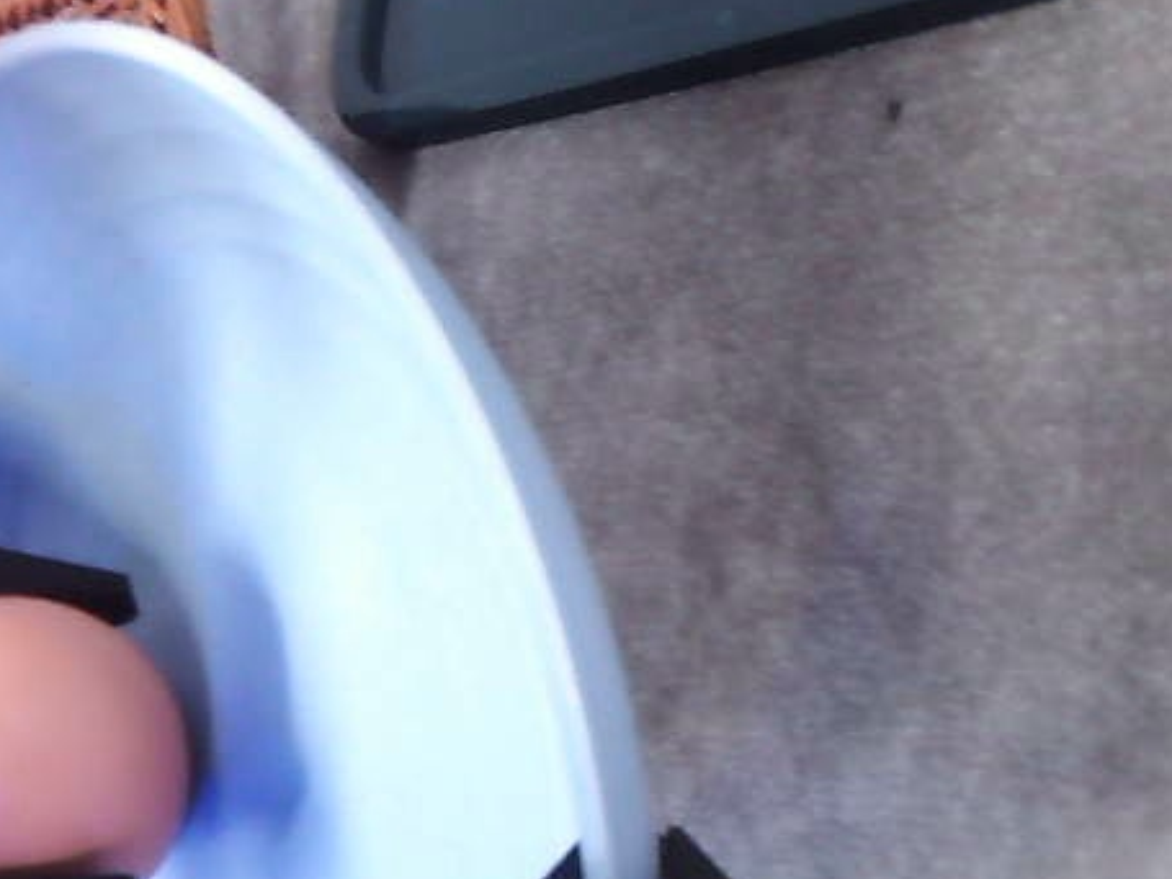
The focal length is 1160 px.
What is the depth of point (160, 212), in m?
0.16
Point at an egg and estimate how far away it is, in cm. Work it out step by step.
Position in the image: (16, 730)
Edge pixels: (9, 598), (18, 868)
Size in pixels = sqrt((18 - 9)^2 + (868 - 598)^2) = 270 px
Physical size: about 3.6 cm
Distance from the camera = focal length * physical size / size in pixels = 1160 * 3.6 / 270 = 15.5 cm
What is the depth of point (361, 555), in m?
0.15
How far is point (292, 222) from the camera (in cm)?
14.1
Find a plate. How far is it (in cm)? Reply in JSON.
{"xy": [148, 344], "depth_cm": 17.1}
